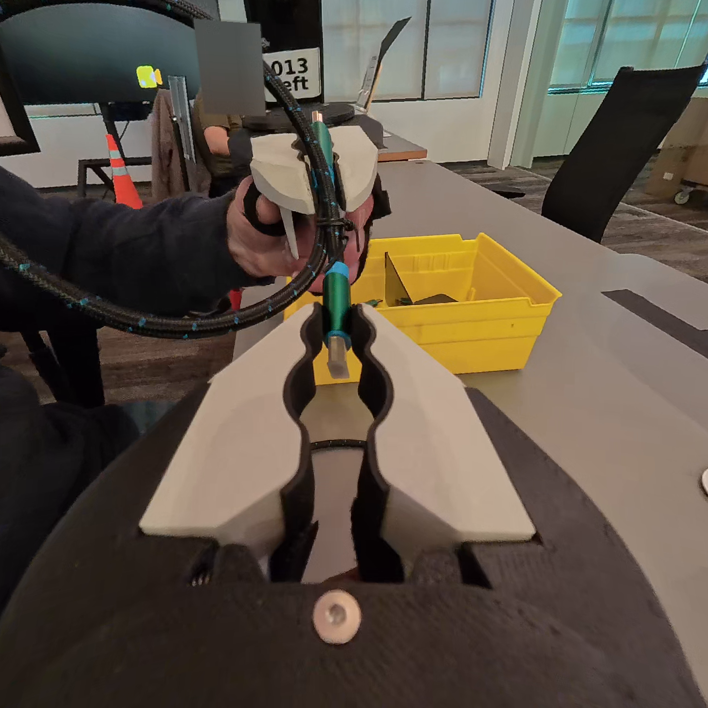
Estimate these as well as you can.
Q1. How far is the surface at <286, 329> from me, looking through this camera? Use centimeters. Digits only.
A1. 11.5

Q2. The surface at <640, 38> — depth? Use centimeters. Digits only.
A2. 445.6

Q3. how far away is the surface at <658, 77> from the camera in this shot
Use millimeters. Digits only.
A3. 1046

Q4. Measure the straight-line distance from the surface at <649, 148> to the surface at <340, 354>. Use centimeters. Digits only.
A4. 124.3

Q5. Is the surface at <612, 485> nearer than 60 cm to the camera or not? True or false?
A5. True.

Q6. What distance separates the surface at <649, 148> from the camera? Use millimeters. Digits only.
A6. 1003

